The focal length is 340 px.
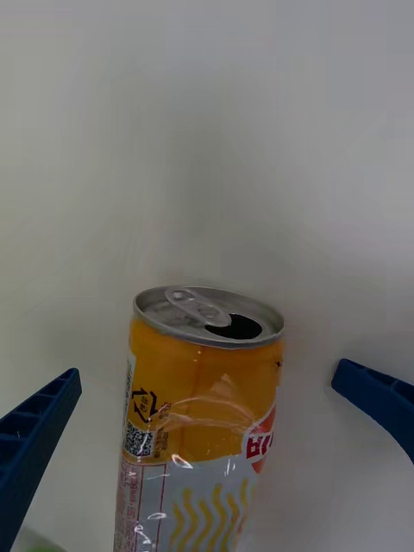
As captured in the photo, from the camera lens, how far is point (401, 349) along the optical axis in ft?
0.395

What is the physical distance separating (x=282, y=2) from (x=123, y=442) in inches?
6.17

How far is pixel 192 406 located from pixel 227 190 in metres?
0.081

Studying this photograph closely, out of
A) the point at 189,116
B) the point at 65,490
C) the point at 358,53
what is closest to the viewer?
the point at 358,53

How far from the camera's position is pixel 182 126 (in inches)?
5.33

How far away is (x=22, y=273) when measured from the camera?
0.179 m

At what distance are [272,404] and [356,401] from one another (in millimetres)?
32

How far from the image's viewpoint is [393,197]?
0.373ft

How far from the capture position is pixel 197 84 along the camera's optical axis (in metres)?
0.130

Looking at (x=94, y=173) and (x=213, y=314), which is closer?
(x=213, y=314)

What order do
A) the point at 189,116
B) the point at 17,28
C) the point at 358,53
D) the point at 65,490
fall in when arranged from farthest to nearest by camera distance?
the point at 65,490
the point at 17,28
the point at 189,116
the point at 358,53

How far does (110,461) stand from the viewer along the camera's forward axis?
179 millimetres

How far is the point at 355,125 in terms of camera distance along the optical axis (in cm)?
11.4

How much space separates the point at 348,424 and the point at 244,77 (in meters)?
0.139

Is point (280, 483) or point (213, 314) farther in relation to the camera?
point (280, 483)

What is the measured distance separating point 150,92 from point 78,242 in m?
0.075

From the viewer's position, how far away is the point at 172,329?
0.094 metres

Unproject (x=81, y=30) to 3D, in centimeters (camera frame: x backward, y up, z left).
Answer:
(-14.4, 10.6, 5.3)

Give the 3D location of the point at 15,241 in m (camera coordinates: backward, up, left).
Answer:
(-0.177, 0.018, 0.100)

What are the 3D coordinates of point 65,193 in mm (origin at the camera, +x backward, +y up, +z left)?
(-161, 40, 67)

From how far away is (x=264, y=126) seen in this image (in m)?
0.124

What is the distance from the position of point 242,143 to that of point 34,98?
105mm

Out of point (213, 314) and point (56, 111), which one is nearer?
point (213, 314)
